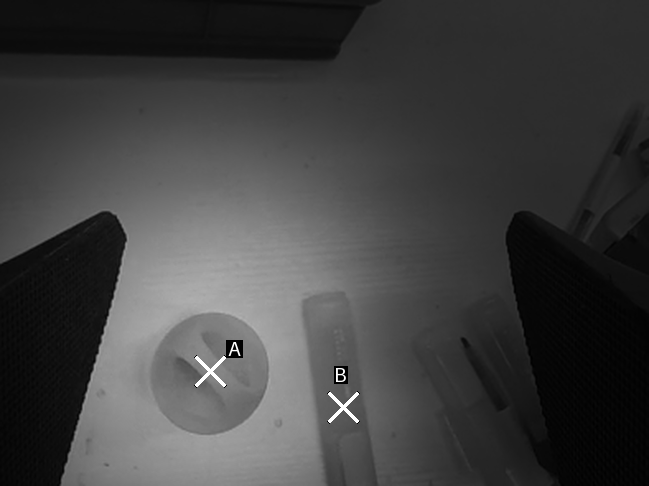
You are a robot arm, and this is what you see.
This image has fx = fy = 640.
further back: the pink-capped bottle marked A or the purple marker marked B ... purple marker
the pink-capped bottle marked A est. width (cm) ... 4.1
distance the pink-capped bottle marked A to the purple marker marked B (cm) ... 14.4
